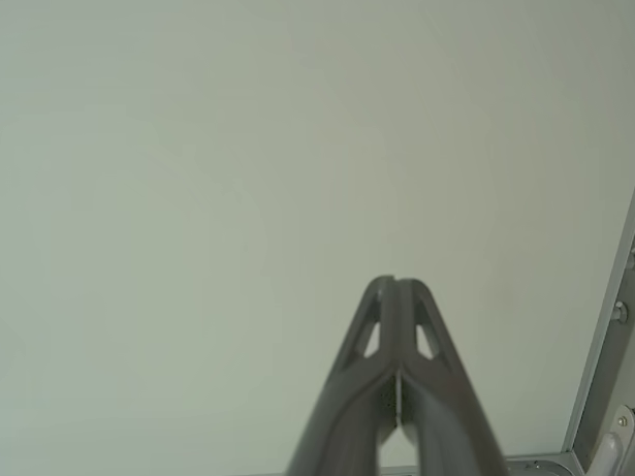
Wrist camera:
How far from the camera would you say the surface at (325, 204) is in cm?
68.6 centimeters.

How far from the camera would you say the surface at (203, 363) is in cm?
79.2 centimeters.

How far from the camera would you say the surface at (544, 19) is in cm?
57.2 centimeters.

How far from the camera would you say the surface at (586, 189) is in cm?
66.3 centimeters.

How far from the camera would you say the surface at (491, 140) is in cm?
63.9 centimeters.

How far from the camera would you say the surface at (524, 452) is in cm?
89.4 centimeters.

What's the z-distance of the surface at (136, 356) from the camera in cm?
78.3 centimeters.

